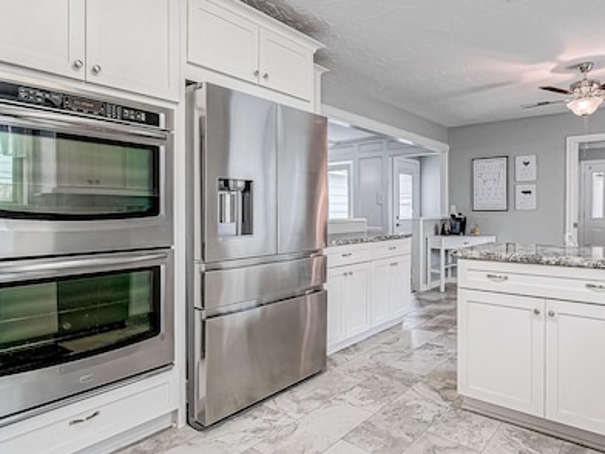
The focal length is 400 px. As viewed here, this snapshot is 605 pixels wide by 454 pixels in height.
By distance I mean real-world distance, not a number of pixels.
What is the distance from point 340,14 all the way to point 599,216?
5.45m

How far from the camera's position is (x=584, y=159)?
5.71m

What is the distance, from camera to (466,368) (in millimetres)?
2184

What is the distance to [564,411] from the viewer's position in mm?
1824

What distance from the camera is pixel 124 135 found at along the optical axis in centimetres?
200

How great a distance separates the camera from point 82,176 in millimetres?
1914

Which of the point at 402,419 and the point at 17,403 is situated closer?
the point at 17,403

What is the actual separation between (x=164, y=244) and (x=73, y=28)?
101 cm

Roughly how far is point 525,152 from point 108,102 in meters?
5.10

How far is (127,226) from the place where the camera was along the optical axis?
6.65 feet

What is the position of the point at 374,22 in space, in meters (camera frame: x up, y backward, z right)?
(1.41, -2.65, 0.51)

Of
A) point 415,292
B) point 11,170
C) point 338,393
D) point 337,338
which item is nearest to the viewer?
point 11,170

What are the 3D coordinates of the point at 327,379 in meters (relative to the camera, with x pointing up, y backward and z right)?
(-1.04, -2.83, 0.21)

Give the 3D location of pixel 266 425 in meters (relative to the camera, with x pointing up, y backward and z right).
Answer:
(-1.06, -2.28, -0.16)

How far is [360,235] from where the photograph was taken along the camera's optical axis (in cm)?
406

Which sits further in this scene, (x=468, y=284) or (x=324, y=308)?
(x=324, y=308)

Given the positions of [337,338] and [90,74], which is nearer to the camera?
[90,74]

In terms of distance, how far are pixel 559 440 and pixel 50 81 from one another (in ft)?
9.35

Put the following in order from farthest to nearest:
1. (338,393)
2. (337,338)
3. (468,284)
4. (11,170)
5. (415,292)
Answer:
(415,292)
(337,338)
(338,393)
(468,284)
(11,170)

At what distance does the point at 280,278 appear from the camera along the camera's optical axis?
8.34 ft

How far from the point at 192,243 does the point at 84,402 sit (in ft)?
2.65

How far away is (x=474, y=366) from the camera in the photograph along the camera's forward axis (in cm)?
215

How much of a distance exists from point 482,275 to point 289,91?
5.56 feet
